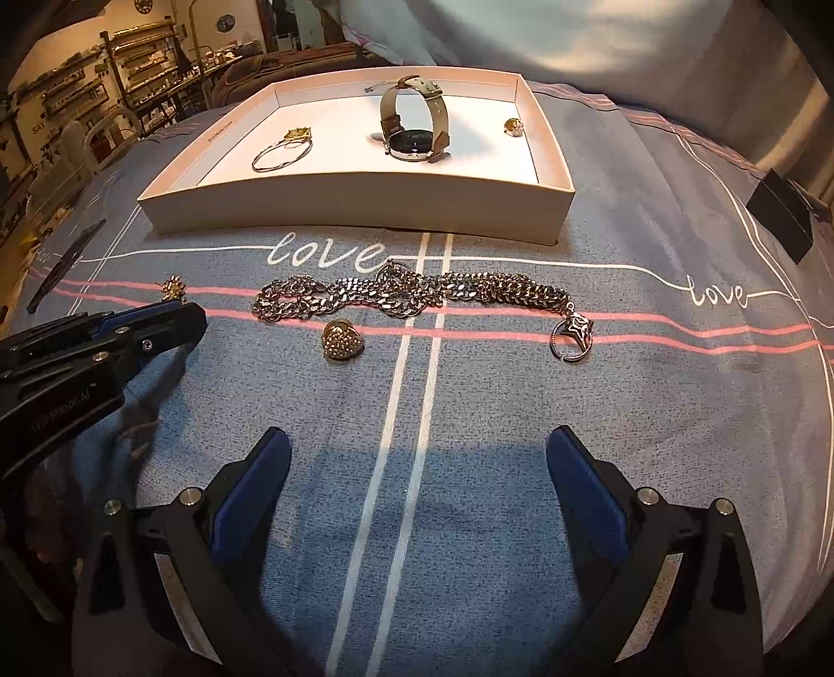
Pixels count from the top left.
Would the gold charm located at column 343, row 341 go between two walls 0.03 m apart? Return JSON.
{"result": true}

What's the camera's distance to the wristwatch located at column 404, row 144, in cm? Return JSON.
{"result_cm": 19.7}

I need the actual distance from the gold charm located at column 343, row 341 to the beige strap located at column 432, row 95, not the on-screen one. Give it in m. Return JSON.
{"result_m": 0.162}

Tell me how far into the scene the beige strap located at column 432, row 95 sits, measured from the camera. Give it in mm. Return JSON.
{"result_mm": 159}

